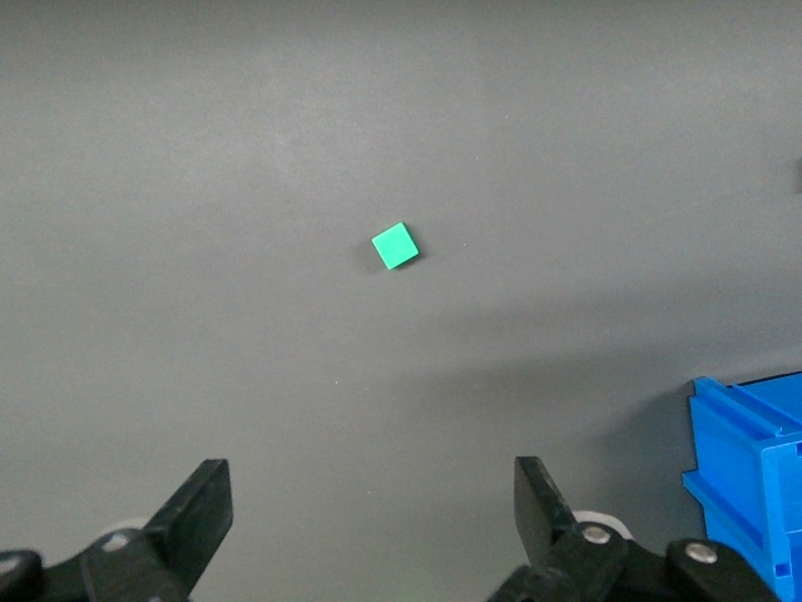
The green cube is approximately 4 cm in width.
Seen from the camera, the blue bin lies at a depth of 46 cm.
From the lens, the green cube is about 51 cm away.
